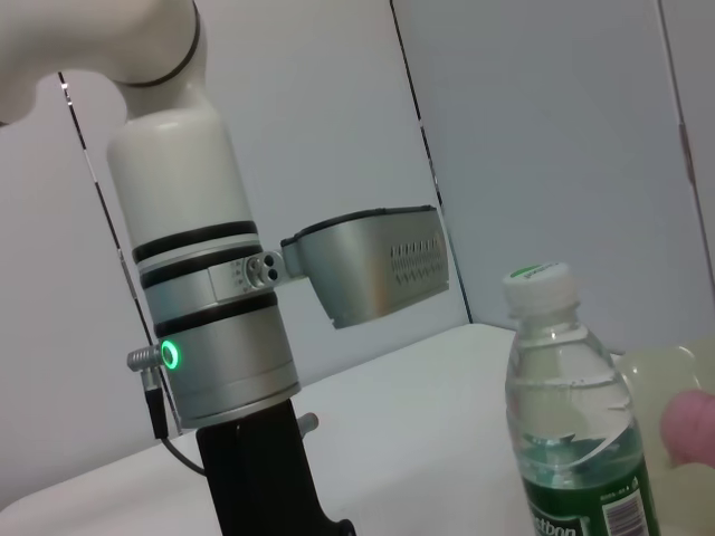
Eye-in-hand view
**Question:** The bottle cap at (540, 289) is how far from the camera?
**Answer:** 310 mm

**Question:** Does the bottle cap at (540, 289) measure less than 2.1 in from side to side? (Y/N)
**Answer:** Y

